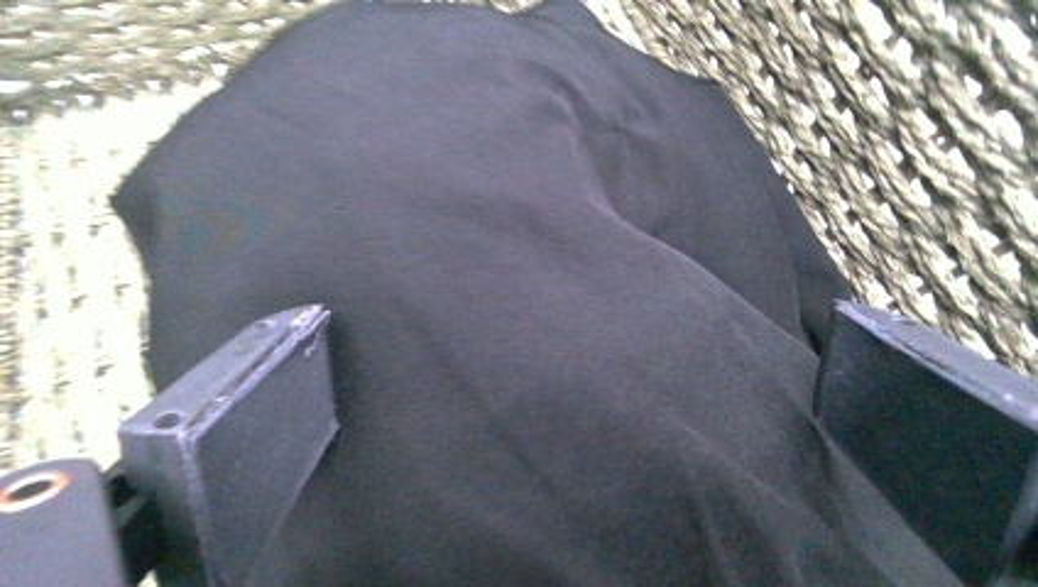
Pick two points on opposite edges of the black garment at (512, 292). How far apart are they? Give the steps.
Real span ≈ 17.1 cm
Edge pixels: (153, 292), (845, 292)
Span in the image = 845 − 153 = 692 px
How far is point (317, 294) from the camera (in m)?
0.090
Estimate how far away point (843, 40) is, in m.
0.131
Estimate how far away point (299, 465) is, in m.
0.078
